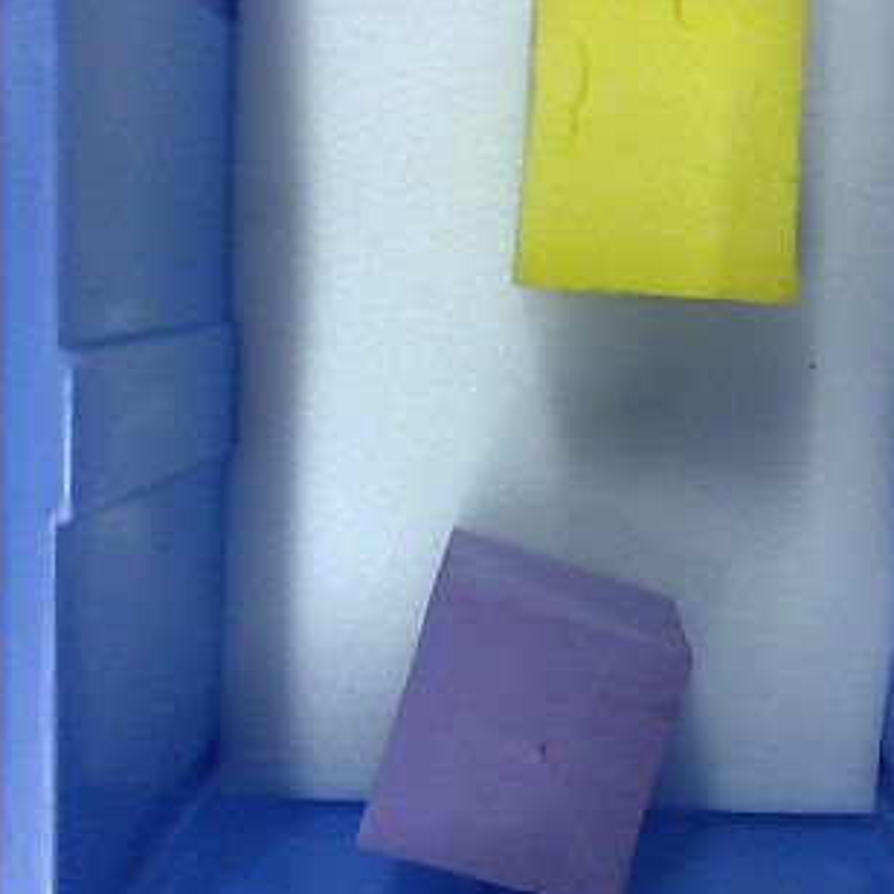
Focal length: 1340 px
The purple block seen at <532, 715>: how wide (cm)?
6 cm, roughly.
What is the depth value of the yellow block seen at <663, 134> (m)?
Roughly 0.27 m.
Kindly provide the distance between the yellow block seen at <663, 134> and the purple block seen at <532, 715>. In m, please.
My estimate is 0.12 m.
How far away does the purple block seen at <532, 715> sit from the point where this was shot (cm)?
I'd estimate 29 cm.
